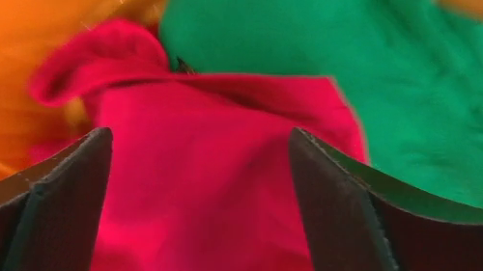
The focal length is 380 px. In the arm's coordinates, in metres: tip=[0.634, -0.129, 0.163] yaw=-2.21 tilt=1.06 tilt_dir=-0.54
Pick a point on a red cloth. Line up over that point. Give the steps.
Red cloth: pixel (202, 233)
Spot straight below the gripper: (203, 139)
Offset right in the picture ≈ -0.003 m
Offset up in the picture ≈ -0.040 m
Picture right, in the arm's axes = (cos(yaw), sin(yaw)) = (cos(-2.21), sin(-2.21)) = (-0.597, -0.803)
Picture up, in the arm's axes = (-sin(yaw), cos(yaw)) = (0.803, -0.597)
Move = offset right × picture right + offset up × picture up = -0.003 × (-0.597, -0.803) + (-0.040) × (0.803, -0.597) = (-0.030, 0.026) m
New position = tip + move = (0.634, -0.129) + (-0.030, 0.026) = (0.604, -0.103) m
Length of the move = √((-0.030)² + 0.026²) = 0.040 m
Already lined up (within 0.02 m)? 0.040 ≥ 0.02, so no
